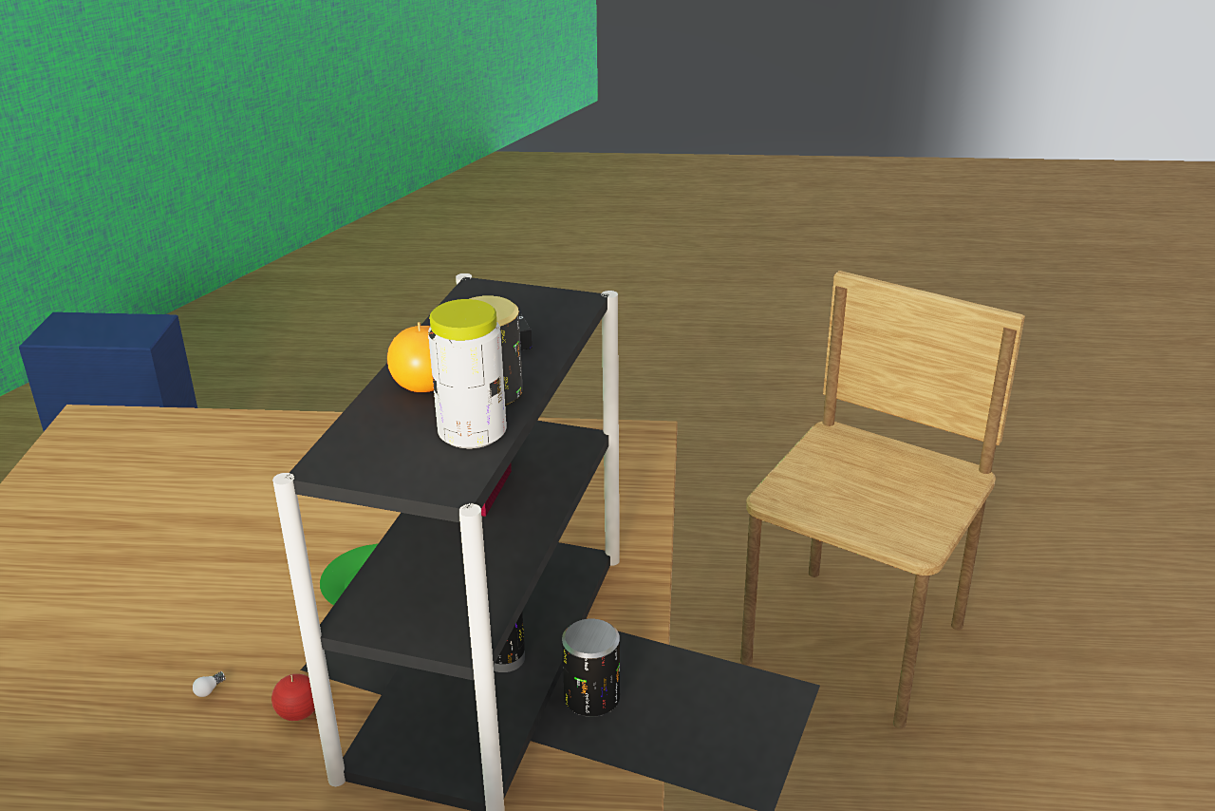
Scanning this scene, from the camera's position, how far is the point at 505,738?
1.565m

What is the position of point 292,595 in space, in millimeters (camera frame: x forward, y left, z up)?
(1833, 465, -281)

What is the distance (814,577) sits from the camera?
10.468 ft

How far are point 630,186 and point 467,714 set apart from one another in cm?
415.0

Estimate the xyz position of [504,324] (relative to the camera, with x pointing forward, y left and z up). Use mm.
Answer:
(1361, 113, 89)

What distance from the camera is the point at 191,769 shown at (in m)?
1.550

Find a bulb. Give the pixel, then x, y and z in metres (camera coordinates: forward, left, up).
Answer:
[207,684], at (1.647, 0.531, -0.370)

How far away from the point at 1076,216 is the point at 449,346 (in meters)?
4.490

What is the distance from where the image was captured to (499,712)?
5.260 ft

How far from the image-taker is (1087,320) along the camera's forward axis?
438.0 centimetres

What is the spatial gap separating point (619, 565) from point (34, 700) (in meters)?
0.829

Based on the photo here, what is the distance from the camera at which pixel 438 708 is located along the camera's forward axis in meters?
1.610

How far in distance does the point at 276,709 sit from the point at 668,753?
506 mm

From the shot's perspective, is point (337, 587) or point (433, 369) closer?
point (433, 369)

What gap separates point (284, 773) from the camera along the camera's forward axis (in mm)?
1544

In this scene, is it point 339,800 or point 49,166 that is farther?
point 49,166

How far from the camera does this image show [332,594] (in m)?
1.815

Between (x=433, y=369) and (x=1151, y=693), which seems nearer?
(x=433, y=369)
